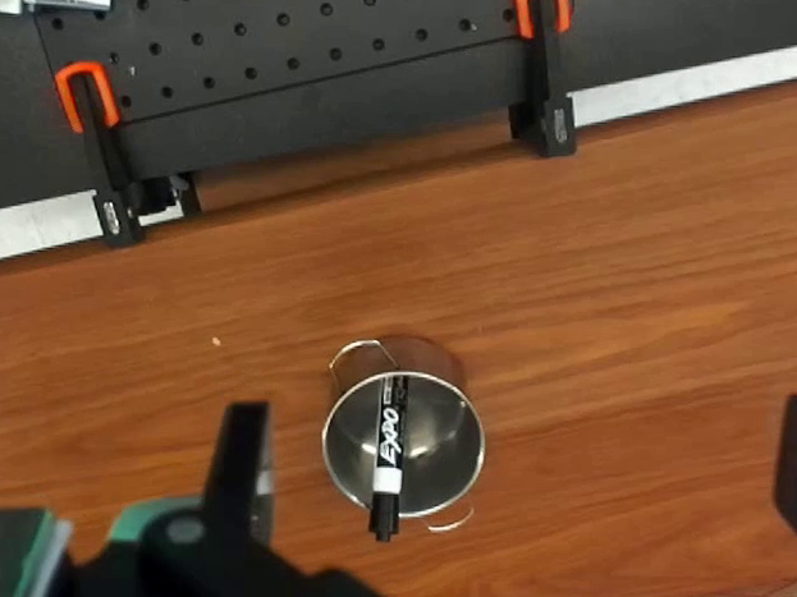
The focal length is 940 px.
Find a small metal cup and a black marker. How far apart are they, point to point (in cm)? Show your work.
Small metal cup: at (444, 440), depth ≈ 61.6 cm
Black marker: at (393, 395), depth ≈ 57.1 cm
Gap in the image plane ≈ 4.8 cm
Depth gap = 61.6 - 57.1 = 4.5 cm
Straight-line distance = √(gap in the image plane² + depth gap²) = √(4.8² + 4.5²) = 6.6 cm
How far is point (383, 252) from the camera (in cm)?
58.5
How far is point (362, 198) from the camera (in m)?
0.57
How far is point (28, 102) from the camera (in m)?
0.56
